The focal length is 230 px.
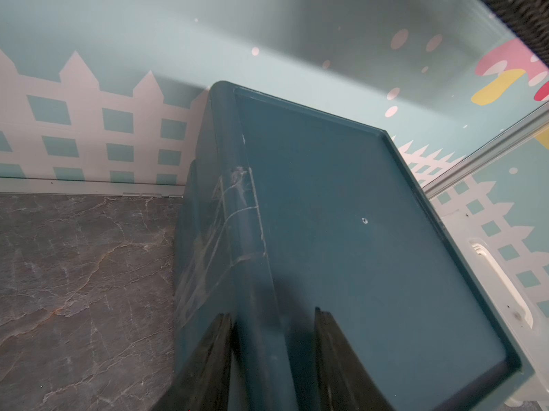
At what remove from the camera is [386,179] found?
205 mm

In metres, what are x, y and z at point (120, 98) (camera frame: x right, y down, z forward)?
(-0.169, -0.110, 0.246)

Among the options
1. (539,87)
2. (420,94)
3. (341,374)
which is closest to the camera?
(341,374)

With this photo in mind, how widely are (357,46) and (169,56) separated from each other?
218 mm

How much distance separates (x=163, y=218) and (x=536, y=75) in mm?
679

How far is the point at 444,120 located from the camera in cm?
45.7

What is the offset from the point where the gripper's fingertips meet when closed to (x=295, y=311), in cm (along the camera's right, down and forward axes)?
(1.1, -0.6, 0.3)

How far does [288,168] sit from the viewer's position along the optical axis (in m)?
0.15

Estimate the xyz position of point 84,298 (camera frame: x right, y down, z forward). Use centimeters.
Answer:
(-20.1, 9.2, 24.2)

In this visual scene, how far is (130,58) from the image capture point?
21.9cm

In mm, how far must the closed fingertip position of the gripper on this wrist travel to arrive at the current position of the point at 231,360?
18

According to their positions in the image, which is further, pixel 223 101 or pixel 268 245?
pixel 223 101

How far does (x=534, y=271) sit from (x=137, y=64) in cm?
83.4

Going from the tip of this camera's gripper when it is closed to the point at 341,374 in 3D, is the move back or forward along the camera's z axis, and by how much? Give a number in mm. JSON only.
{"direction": "back", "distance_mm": 33}

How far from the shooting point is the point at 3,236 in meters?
0.24

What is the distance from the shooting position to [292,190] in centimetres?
14.1

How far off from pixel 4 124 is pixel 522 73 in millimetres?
748

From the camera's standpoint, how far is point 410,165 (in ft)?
1.88

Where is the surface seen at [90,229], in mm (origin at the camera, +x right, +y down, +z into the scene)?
(-223, 28, 274)

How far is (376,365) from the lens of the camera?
0.344ft

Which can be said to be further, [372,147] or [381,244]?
[372,147]

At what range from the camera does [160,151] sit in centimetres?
31.9

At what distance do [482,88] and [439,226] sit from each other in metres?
0.38

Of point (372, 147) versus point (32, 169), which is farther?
point (32, 169)

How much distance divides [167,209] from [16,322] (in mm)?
176

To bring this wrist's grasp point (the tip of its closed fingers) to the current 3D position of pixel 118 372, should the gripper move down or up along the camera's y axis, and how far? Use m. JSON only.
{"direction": "down", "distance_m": 0.105}

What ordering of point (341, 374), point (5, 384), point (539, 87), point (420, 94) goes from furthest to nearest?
point (539, 87) > point (420, 94) > point (5, 384) > point (341, 374)
